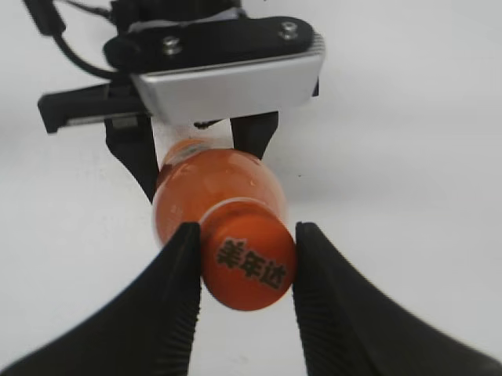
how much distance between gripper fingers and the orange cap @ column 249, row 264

1.3 cm

